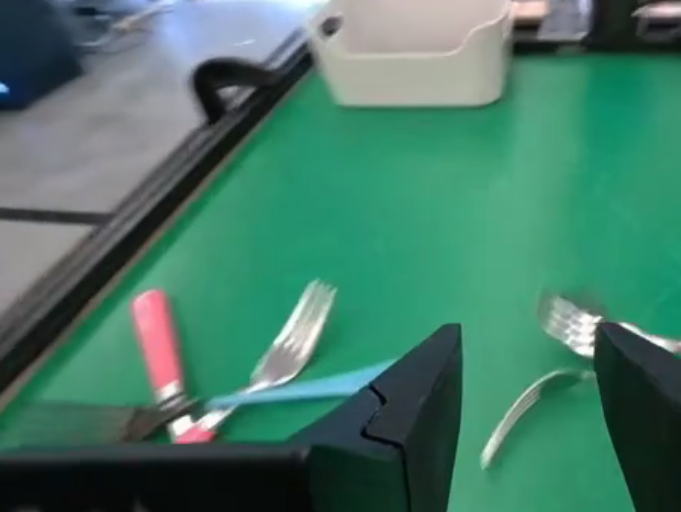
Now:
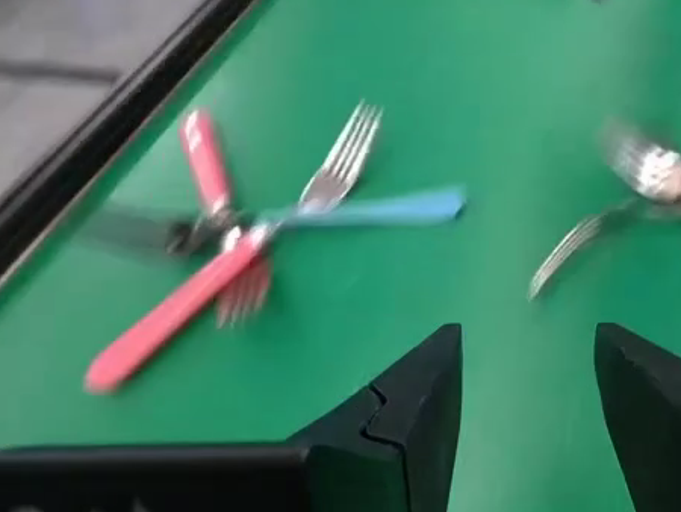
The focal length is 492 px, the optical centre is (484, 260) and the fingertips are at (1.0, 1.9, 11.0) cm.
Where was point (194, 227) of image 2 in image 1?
[142, 417]
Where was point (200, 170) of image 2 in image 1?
[152, 353]
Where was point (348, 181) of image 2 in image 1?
[303, 355]
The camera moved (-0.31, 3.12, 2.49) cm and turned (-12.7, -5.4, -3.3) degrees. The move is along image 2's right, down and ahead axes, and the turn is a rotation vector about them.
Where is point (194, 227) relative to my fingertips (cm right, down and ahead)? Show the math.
Match in image 1: (142, 417)
Lens distortion: small
Corrected for the turn = (142, 417) rotated by (12.7, 5.4, 3.3) degrees = (213, 281)
Shift in y = 281 − 227 = 54 px
Pixels from centre = 281 − 260 = 21 px
Depth = (focal length × move down − pixels from centre × move ahead) / shift = (492 × 3.12 − 21 × 2.49) / 54 = (1535.04 − 52.29) / 54 = 1482.75 / 54 = 27.5 cm
Right of the camera = (x − centre x) × depth / focal length = (194 − 484) × 27.5 / 492 = -16.2 cm
Down from the camera = (y − centre y) × depth / focal length = (227 − 260) × 27.5 / 492 = -1.8 cm
Offset = (right, down, depth) − fingertips = (-16.2, -1.8, 27.5) − (1.0, 1.9, 11.0) = (-17.2, -3.7, 16.5) cm
Is that point where the fingertips would close? no
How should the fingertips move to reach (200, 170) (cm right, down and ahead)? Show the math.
Match in image 1: (152, 353)
Lens distortion: small
Corrected for the turn = (152, 353) rotated by (12.7, 5.4, 3.3) degrees = (218, 224)
Shift in y = 224 − 170 = 54 px
Pixels from centre = 224 − 260 = -36 px
Depth = (focal length × move down − pixels from centre × move ahead) / shift = (492 × 3.12 − (-36) × 2.49) / 54 = (1535.04 − (-89.64)) / 54 = 1624.68 / 54 = 30.1 cm
Right of the camera ≈ -17.5 cm
Down from the camera ≈ -5.6 cm
Offset = (right, down, depth) − fingertips = (-17.5, -5.6, 30.1) − (1.0, 1.9, 11.0) = (-18.5, -7.5, 19.1) cm
Is that point where the fingertips would close? no
